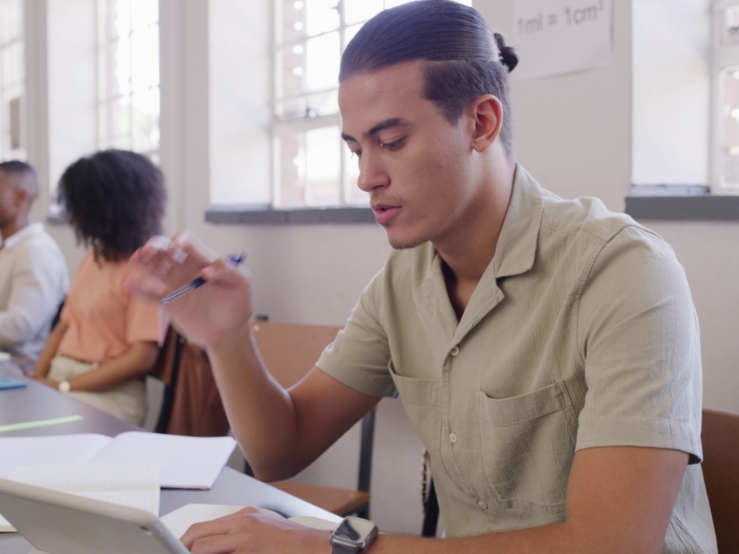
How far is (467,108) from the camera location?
122 cm

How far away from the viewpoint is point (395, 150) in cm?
122

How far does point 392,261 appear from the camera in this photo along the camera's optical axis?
1.47 m

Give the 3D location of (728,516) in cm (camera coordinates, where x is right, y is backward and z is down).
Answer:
(52, -127, 35)

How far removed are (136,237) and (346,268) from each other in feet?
2.25

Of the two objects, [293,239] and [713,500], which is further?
[293,239]

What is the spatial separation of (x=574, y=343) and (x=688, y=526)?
29 cm

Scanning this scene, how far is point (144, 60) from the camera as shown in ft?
14.0

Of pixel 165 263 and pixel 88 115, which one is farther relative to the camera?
pixel 88 115

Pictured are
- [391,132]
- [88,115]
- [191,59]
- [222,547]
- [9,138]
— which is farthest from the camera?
[9,138]

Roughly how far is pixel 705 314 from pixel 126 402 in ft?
5.35

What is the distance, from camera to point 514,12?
2.05 m

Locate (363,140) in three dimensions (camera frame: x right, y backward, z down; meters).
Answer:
(-0.01, -1.23, -0.20)

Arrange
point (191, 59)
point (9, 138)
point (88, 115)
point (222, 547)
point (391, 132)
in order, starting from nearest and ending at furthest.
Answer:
point (222, 547) → point (391, 132) → point (191, 59) → point (88, 115) → point (9, 138)

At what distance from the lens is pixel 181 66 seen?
3.44m

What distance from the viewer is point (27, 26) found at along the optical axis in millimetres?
5029

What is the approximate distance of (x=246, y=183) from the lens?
3342mm

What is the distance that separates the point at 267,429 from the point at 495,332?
431mm

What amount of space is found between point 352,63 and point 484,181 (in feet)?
0.85

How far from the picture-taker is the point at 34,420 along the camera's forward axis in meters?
1.73

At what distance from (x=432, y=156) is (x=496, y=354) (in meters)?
0.30

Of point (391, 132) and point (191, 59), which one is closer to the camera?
point (391, 132)

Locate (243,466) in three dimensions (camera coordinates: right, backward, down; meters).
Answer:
(-0.40, -2.71, 0.61)
